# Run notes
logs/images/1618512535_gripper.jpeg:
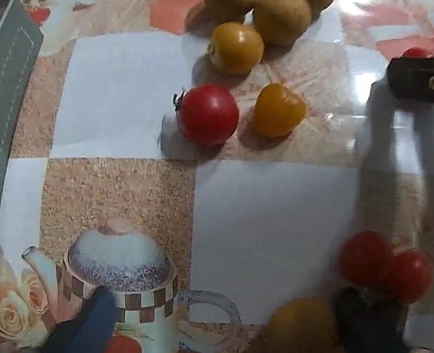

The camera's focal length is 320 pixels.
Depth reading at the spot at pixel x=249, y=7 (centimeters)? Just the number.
12.9

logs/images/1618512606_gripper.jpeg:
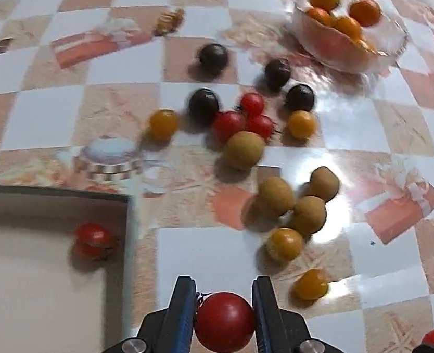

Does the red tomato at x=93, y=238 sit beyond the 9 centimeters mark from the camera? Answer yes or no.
yes

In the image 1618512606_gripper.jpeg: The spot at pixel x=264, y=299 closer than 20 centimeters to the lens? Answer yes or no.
yes

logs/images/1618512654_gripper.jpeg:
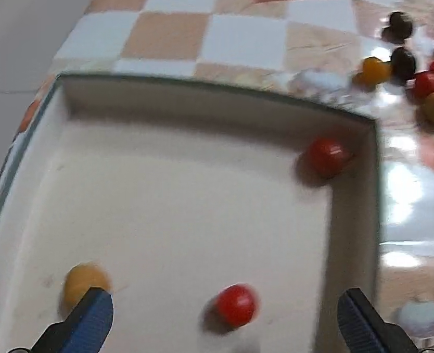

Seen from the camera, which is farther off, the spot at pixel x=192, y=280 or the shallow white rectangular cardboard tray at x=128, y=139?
shallow white rectangular cardboard tray at x=128, y=139

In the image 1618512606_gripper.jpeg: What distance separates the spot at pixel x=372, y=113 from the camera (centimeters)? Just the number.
27.9

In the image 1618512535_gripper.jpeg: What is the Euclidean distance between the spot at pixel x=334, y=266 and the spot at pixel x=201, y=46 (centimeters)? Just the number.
11.1

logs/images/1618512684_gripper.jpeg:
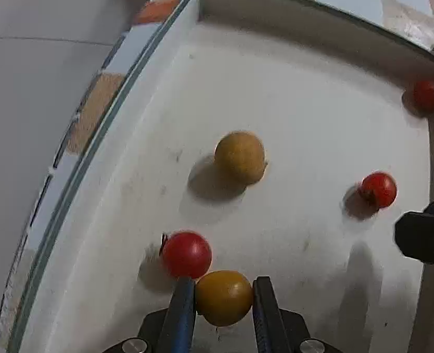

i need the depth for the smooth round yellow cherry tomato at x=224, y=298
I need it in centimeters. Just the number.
10.9

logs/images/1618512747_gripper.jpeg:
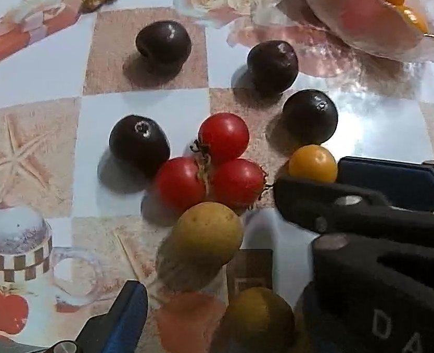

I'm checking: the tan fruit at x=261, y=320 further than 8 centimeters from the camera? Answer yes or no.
yes

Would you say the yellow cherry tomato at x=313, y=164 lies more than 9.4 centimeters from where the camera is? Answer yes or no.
yes

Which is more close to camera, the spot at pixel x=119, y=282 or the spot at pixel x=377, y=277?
spot at pixel x=377, y=277

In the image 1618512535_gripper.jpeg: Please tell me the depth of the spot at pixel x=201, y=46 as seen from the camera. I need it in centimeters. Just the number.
13.9

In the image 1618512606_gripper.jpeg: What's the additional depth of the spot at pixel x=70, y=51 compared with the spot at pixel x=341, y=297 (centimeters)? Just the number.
8.2

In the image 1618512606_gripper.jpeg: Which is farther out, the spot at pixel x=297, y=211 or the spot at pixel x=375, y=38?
spot at pixel x=375, y=38

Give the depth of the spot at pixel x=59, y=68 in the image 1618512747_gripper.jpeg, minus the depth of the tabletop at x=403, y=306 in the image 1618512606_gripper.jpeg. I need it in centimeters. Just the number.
-3.1

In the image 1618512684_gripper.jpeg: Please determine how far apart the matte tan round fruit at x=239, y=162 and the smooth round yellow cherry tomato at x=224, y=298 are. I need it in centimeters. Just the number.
6.6

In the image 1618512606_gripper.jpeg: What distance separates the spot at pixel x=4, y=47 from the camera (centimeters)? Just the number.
27.1

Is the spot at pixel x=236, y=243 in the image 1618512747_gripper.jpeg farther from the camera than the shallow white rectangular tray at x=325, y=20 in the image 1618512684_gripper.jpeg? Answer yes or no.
no

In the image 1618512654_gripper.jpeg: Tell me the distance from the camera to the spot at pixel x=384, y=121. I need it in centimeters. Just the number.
21.2

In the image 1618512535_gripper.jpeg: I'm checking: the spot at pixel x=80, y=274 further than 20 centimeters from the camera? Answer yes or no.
no

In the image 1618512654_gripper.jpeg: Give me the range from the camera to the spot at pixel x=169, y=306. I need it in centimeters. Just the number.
16.2

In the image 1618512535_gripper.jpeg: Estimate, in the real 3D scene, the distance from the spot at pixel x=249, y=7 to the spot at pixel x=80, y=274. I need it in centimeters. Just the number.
13.5

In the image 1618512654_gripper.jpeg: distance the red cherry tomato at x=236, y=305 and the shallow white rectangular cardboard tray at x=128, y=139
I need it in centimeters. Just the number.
12.8

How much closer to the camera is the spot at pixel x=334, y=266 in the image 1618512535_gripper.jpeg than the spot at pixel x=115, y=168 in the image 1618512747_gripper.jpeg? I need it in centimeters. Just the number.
2.7

